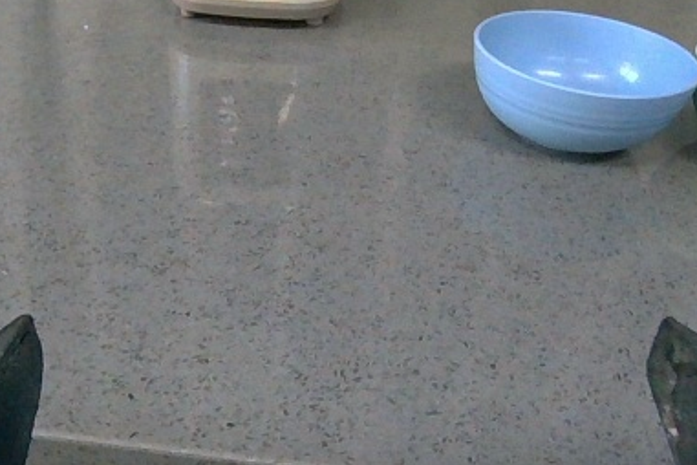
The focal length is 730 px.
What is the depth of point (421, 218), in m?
0.380
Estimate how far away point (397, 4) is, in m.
0.688
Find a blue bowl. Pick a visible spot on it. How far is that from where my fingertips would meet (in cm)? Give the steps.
Where the fingertips would meet: pixel (334, 344), depth: about 10.2 cm
Blue bowl: pixel (569, 96), depth: about 39.2 cm
Ahead = object depth - fingertip depth = 39.2 - 10.2 = 29.0 cm
Right of the fingertips: about 15.2 cm
Down from the fingertips: about -7.2 cm
Total distance = sqrt(ahead^2 + right^2 + down^2) = sqrt(29.0^2 + 15.2^2 + (-7.2)^2) = 33.5 cm
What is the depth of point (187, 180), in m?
0.406
